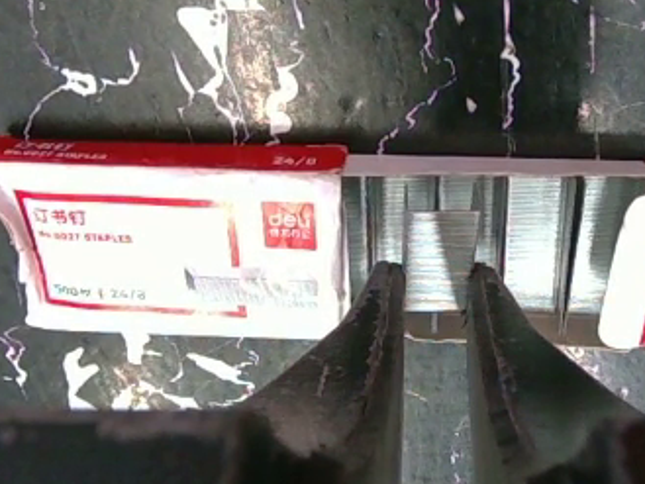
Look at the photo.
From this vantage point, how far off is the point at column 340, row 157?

About 6 inches.

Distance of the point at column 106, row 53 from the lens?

About 6 inches.

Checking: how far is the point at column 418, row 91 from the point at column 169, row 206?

About 2 inches.

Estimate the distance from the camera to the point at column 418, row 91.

About 6 inches.

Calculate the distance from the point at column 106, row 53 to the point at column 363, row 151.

About 2 inches.

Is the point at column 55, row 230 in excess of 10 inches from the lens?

No.

